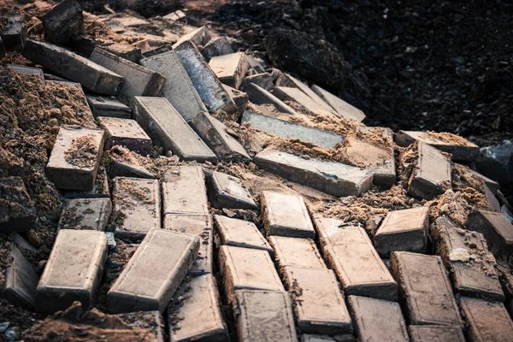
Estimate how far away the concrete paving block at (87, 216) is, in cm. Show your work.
Edges: (60, 213), (110, 214)
Real size ~ 32.1 cm
Size in pixels = sqrt((110 - 60)**2 + (214 - 213)**2) = 50 px
Focal length ~ 550 px
Depth = focal length * real size / size in pixels = 550 * 32.1 / 50 = 353.1 cm
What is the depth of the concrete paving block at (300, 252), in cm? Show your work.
Edges: (268, 237), (326, 267)
Real size ~ 44.2 cm
Size in pixels = sqrt((326 - 268)**2 + (267 - 237)**2) = 65 px
Depth = focal length * real size / size in pixels = 550 * 44.2 / 65 = 374.0 cm
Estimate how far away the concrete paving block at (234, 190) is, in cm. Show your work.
Edges: (209, 198), (253, 198)
Real size ~ 33.5 cm
Size in pixels = 253 - 209 = 44 px
Depth = focal length * real size / size in pixels = 550 * 33.5 / 44 = 418.8 cm
